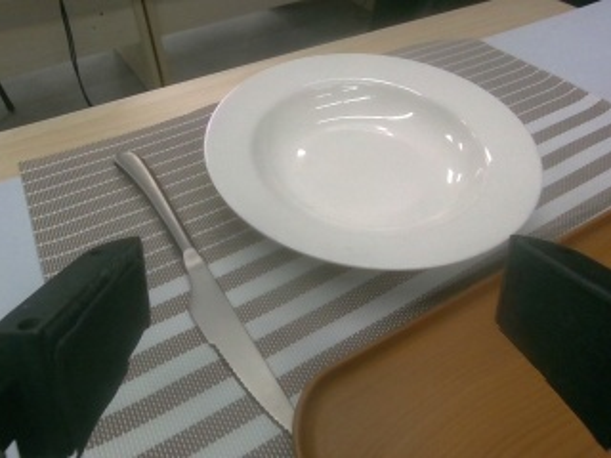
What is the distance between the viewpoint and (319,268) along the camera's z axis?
0.24 m

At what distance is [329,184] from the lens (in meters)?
0.28

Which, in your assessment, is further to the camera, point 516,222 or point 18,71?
point 18,71

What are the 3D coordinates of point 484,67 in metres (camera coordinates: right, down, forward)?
(0.168, -0.152, 0.398)

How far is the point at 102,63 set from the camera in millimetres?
1639

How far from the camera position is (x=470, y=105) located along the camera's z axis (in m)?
0.30

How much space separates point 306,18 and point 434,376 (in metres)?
1.92

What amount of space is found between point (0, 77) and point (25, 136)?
1024 millimetres

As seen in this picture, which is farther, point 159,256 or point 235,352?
point 159,256

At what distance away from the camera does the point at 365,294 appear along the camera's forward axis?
233 mm

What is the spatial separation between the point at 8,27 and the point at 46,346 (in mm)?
1330

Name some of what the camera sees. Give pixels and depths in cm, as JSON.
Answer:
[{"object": "knife", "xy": [207, 298], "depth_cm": 22.3}, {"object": "plate", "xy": [373, 155], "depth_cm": 30.0}, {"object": "coarse woven mat", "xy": [159, 392], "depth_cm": 19.0}]

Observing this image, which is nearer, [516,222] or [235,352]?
[235,352]

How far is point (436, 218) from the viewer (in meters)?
0.25

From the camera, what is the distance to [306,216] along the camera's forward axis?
0.769ft

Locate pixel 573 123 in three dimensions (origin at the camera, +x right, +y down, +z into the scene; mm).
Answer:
(217, -86, 347)

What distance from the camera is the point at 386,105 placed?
0.32 m

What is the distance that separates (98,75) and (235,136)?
162.3cm
